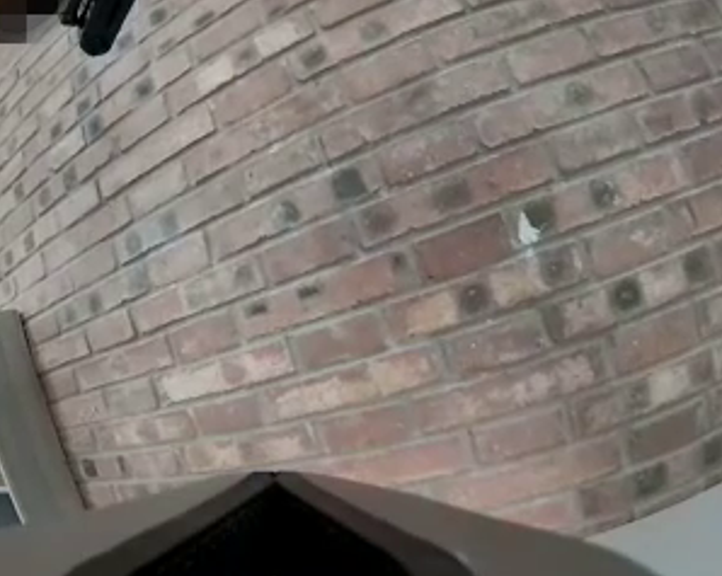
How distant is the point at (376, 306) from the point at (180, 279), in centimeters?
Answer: 27.7 centimeters.
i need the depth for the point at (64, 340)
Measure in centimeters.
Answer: 52.0 centimeters.
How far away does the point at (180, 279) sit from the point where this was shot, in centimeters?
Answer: 47.6 centimeters.
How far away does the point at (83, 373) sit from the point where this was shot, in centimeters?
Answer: 51.6 centimeters.
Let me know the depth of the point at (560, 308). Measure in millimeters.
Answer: 410 millimeters.
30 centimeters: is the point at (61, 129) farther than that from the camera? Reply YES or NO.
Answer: YES.
